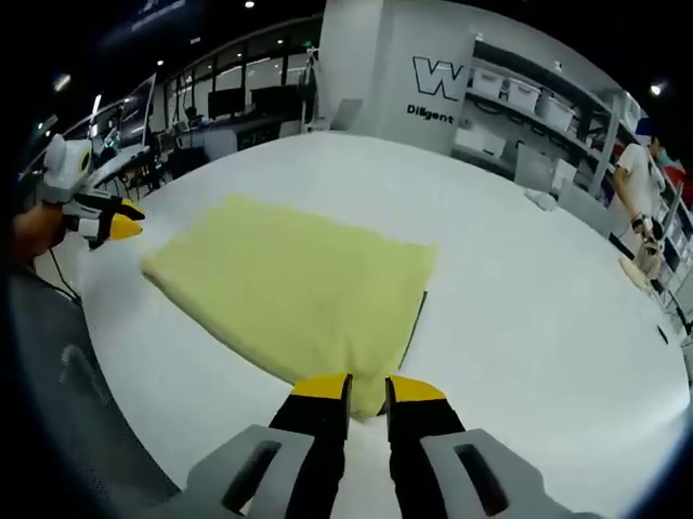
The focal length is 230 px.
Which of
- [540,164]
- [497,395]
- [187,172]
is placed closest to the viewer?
[497,395]

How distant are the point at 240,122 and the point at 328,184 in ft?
6.651

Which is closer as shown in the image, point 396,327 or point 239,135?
point 396,327

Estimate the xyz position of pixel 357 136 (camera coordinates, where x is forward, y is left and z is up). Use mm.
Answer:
(946, 6, 633)

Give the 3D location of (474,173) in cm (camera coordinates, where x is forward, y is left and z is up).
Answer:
(72.7, -43.6, 36.7)

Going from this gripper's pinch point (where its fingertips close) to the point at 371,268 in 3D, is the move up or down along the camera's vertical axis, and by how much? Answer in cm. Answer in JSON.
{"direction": "up", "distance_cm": 5.8}

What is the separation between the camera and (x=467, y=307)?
24.2 centimetres

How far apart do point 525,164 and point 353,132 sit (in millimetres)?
1971

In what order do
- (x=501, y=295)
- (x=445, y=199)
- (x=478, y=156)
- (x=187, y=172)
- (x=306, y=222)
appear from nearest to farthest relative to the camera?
(x=501, y=295) → (x=306, y=222) → (x=445, y=199) → (x=478, y=156) → (x=187, y=172)

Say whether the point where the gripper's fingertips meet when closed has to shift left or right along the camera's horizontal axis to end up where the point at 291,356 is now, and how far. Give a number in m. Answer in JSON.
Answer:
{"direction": "left", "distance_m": 0.067}

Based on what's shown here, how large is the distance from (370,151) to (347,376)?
77.2cm

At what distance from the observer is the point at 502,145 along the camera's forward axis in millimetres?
1659

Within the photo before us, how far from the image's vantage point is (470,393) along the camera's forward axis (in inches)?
6.53

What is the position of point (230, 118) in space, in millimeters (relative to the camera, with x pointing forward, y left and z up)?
(1976, 1561, 1849)

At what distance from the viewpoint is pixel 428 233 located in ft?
1.150

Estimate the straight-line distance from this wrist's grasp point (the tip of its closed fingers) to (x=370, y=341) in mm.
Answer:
65

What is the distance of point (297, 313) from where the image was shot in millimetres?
206

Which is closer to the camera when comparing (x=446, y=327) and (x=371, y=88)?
(x=446, y=327)

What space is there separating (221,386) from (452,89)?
282.1 centimetres

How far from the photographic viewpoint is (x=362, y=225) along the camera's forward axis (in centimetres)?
34.3

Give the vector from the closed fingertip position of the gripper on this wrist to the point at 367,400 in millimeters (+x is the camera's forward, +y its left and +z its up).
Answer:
(24, 5, -42)

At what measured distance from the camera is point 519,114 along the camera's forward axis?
4.768 ft

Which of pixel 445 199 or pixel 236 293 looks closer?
pixel 236 293

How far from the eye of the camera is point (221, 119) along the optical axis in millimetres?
1970

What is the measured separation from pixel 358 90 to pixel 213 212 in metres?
2.381

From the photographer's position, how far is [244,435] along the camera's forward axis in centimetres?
5.1

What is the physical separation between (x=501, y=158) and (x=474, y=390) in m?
2.548
